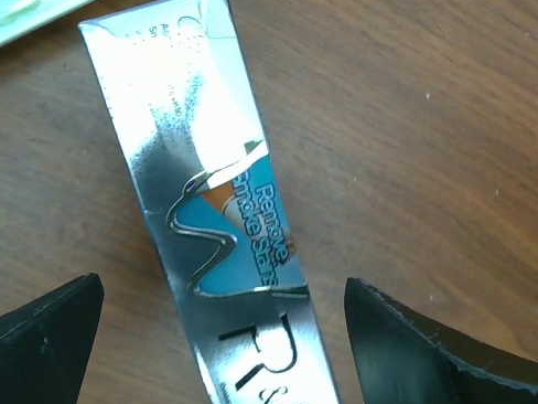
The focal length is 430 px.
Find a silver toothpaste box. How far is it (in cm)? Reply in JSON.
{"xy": [165, 56], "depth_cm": 13.1}
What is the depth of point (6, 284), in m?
0.178
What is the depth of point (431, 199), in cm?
19.7
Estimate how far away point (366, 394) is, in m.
0.125
